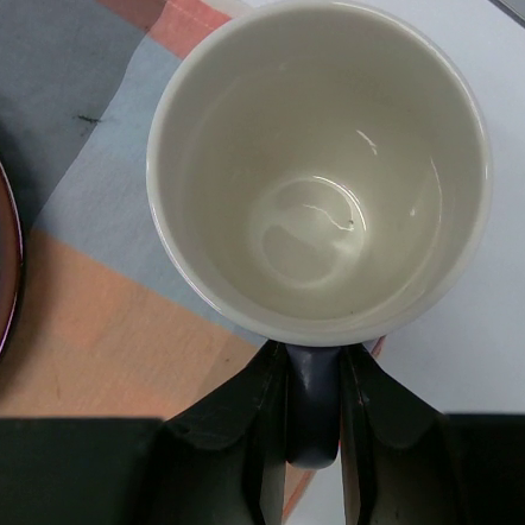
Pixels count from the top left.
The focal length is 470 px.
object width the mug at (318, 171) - 0.076 m
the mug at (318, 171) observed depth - 0.148 m
